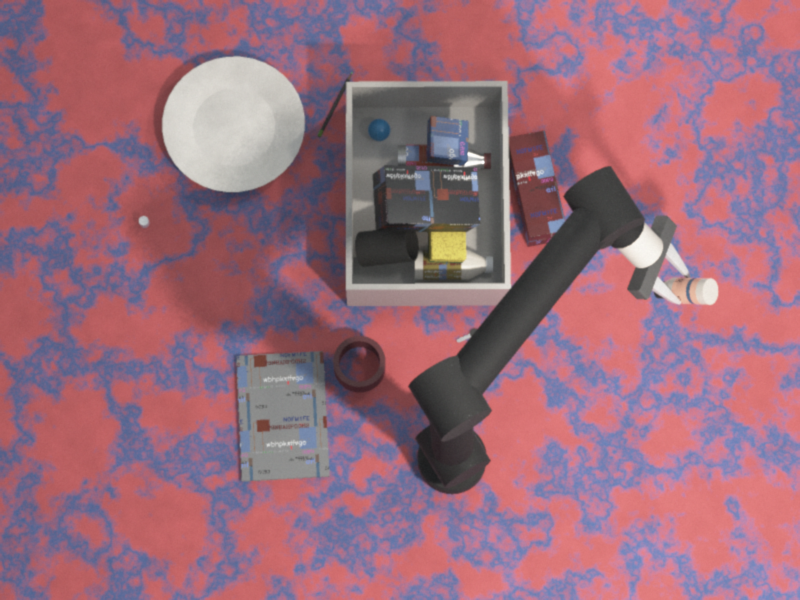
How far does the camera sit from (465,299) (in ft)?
15.750

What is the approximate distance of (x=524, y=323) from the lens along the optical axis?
4.239 metres

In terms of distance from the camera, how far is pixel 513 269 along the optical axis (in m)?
4.862

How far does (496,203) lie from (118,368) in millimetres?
773

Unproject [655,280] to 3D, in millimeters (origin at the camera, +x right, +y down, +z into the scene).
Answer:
(436, -33, 4432)

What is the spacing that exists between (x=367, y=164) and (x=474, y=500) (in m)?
0.673

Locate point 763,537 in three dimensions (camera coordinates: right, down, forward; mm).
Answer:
(663, 433, 4733)

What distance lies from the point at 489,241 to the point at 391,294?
23.6 centimetres

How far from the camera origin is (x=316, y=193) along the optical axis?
489.9cm

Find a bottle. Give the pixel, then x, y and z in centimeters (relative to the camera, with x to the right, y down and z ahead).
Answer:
(451, 269), at (9.5, -5.6, 480.7)

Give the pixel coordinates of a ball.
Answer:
(379,130)

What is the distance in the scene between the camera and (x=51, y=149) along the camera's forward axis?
4.921m

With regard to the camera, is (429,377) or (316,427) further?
(316,427)

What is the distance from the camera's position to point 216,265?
486.3 centimetres

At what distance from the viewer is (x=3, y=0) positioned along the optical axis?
16.396ft

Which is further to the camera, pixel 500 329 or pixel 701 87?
pixel 701 87

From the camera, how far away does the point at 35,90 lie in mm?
4951

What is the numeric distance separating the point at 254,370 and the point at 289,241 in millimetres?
259
